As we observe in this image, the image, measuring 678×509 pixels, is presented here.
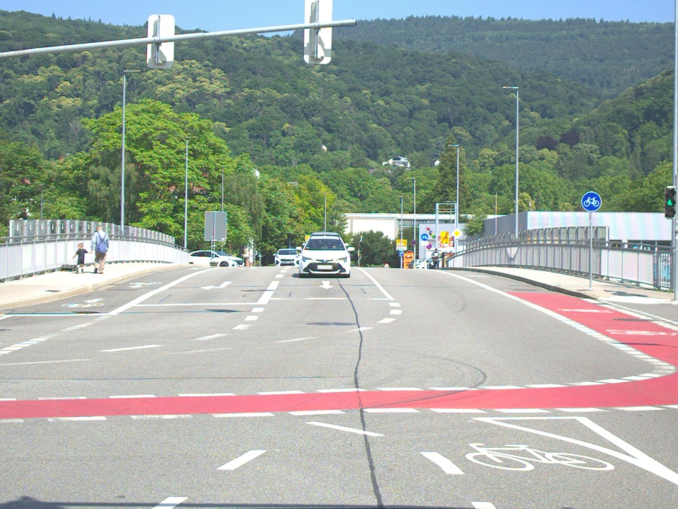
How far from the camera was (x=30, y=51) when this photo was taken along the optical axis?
2871 cm

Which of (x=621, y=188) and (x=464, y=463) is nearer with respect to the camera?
(x=464, y=463)

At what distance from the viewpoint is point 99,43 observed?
2845 centimetres

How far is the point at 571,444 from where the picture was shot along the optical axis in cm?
1154

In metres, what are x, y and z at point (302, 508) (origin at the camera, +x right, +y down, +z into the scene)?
(-0.21, 1.44, 8.30)

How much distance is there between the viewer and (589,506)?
8.64 metres

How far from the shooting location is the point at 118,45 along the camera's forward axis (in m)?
28.5

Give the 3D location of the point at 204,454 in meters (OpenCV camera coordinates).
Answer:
(-0.98, 1.45, 10.61)

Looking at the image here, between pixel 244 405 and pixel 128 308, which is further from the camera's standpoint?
pixel 128 308

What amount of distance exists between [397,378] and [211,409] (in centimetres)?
362

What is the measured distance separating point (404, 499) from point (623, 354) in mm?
13715

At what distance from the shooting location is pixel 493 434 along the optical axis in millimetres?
12025

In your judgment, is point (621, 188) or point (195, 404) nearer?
point (195, 404)

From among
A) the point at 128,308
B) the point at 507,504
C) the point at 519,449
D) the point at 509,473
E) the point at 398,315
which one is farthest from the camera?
the point at 128,308

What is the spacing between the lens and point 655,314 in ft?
107

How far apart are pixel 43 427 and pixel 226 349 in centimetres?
881

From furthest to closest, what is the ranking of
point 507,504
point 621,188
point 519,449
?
point 621,188, point 519,449, point 507,504

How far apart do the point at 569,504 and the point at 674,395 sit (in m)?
7.43

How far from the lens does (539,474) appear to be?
32.5 feet

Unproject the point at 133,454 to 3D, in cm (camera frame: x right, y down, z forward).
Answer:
(-148, 142, 1040)

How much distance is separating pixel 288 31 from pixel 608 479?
19.6 m

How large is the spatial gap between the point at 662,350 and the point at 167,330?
331 inches

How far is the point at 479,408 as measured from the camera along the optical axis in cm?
1370
